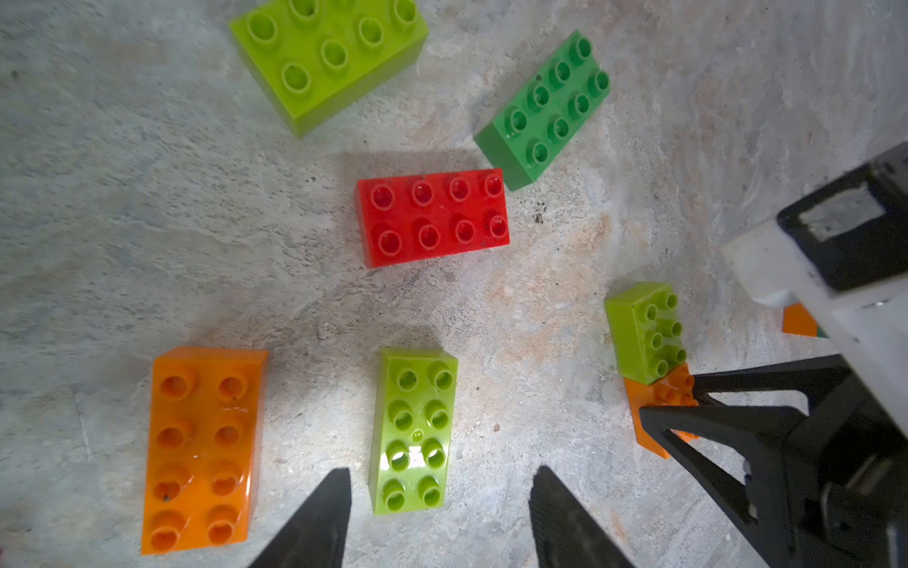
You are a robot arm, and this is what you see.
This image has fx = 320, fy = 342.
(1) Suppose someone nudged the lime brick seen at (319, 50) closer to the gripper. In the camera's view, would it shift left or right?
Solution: Right
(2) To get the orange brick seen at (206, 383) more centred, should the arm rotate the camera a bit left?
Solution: Yes
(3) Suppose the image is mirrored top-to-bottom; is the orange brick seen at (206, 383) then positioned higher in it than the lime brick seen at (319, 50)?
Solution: Yes
